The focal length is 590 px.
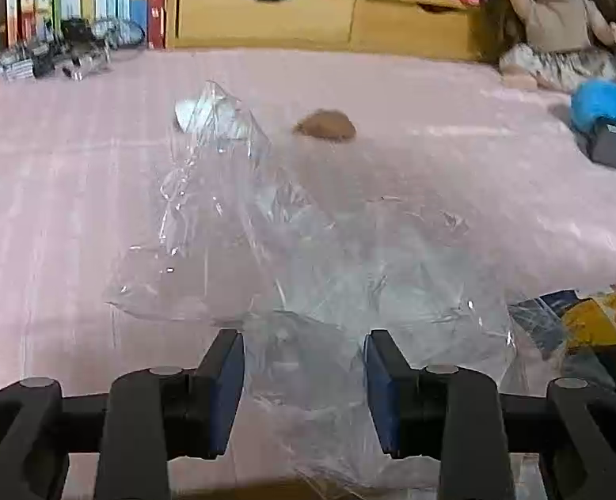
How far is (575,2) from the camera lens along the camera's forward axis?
27.14 inches

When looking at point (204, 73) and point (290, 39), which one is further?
point (290, 39)

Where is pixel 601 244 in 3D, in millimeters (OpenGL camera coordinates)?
(219, 1, -407)

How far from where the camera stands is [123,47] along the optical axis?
2.010 feet

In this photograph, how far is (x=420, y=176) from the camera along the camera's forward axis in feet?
1.525

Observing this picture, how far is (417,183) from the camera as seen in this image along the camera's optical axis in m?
0.453

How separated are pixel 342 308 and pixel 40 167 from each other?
0.327 m

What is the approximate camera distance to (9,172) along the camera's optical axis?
0.392 metres

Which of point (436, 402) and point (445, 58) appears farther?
point (445, 58)

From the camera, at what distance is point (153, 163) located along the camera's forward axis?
0.429 meters

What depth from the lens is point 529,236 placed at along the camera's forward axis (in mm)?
405

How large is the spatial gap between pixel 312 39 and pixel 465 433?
743 mm

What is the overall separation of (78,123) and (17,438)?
17.76 inches

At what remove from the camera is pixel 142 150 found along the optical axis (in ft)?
1.454

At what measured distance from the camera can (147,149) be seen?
445 mm

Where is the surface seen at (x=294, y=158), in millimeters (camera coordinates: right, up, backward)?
(-11, 71, -460)

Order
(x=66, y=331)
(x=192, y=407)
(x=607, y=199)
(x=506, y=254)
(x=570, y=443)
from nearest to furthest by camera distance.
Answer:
(x=570, y=443) → (x=192, y=407) → (x=66, y=331) → (x=506, y=254) → (x=607, y=199)

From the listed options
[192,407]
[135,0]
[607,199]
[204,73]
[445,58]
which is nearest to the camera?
[192,407]

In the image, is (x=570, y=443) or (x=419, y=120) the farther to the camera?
(x=419, y=120)

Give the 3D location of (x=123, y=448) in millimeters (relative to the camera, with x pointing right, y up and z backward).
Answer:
(-25, -27, -75)

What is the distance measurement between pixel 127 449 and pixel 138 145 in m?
0.405

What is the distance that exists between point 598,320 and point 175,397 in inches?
7.54

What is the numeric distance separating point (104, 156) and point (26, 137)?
0.080 metres
